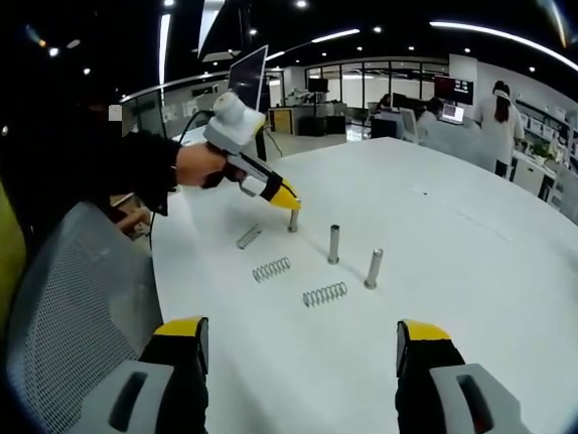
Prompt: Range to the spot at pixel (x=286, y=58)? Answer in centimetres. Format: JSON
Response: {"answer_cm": 504.9}

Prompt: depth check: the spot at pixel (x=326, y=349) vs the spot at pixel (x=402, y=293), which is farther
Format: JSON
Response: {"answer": "spot at pixel (x=402, y=293)"}

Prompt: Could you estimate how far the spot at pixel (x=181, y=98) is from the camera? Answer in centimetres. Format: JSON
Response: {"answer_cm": 458.5}

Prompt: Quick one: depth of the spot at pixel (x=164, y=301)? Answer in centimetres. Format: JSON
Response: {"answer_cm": 25.0}

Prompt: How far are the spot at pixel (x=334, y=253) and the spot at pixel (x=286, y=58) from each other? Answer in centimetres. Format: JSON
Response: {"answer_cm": 672.1}

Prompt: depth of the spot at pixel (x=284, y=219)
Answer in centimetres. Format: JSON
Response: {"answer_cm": 40.2}

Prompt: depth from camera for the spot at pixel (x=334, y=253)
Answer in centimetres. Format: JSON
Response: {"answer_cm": 28.5}

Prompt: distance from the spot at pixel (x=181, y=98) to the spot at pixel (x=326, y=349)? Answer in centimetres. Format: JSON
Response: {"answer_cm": 627.3}

